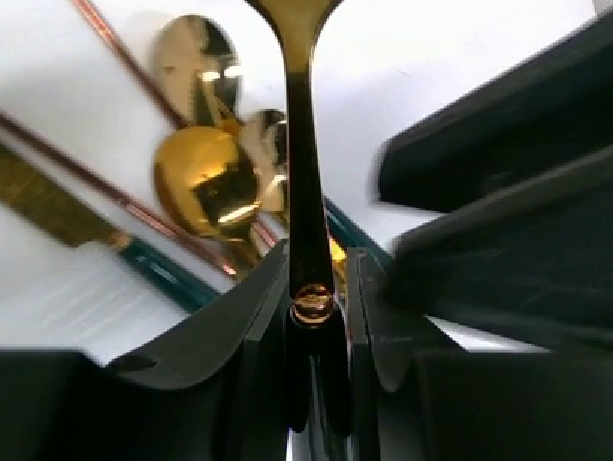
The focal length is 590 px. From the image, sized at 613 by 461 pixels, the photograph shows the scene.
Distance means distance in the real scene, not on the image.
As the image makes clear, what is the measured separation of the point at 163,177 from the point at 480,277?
17.1cm

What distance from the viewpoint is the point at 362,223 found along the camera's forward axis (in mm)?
312

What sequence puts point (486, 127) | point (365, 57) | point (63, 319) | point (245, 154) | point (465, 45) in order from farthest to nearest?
point (465, 45), point (365, 57), point (245, 154), point (63, 319), point (486, 127)

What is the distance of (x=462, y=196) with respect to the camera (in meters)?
0.113

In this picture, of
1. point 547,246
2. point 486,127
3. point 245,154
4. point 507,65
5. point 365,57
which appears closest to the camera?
point 547,246

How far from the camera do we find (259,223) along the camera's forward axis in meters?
0.261

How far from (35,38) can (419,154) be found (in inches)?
6.21

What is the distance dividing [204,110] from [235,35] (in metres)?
0.049

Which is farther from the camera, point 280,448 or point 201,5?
point 201,5

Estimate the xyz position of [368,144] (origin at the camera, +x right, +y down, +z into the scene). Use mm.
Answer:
(34, -48, 321)

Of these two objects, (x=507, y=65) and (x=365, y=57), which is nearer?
(x=365, y=57)

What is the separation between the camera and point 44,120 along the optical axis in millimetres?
205

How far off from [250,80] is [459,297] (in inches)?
7.91

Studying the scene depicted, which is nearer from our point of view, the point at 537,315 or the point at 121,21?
the point at 537,315

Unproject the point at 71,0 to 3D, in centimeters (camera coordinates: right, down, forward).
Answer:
(-8.6, -8.4, 21.3)

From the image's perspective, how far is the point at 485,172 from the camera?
109mm

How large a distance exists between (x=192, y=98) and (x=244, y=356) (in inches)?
6.75

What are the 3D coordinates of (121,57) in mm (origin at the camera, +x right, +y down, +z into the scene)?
(-71, -66, 225)

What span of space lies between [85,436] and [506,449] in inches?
1.03

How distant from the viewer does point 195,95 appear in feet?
0.764

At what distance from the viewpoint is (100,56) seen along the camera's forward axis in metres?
0.220

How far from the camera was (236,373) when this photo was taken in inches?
2.91

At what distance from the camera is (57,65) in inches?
8.23
